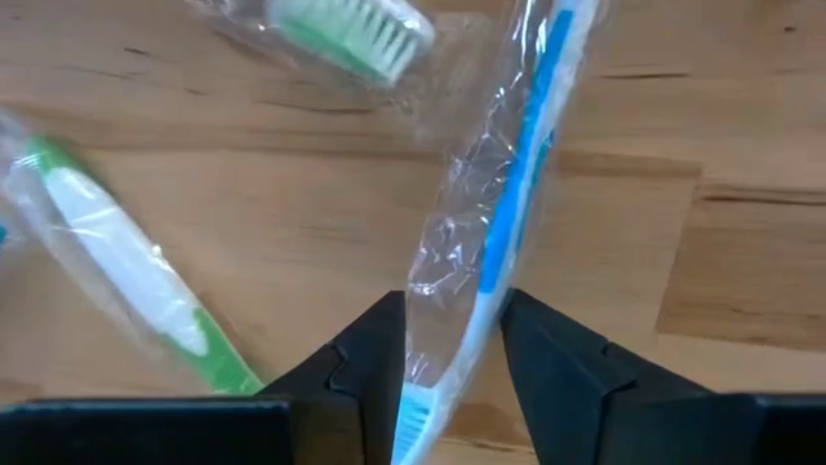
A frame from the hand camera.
On the screen, to get to the green toothbrush at pixel (368,34), which vertical direction does the blue-handled toothbrush at pixel (429,402) need to take? Return JSON.
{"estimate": "up"}
Moving the gripper left: does that take it toward the green toothbrush at pixel (368,34)? Return JSON.
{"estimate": true}
